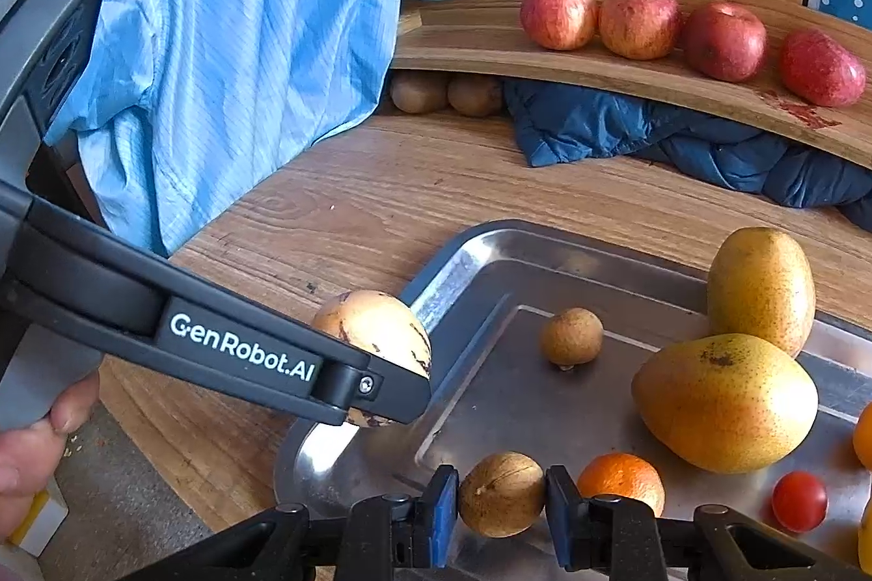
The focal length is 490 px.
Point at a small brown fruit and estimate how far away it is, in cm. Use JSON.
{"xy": [501, 493], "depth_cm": 13.0}
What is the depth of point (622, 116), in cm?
31.4
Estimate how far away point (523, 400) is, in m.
0.218
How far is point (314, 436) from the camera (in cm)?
20.0
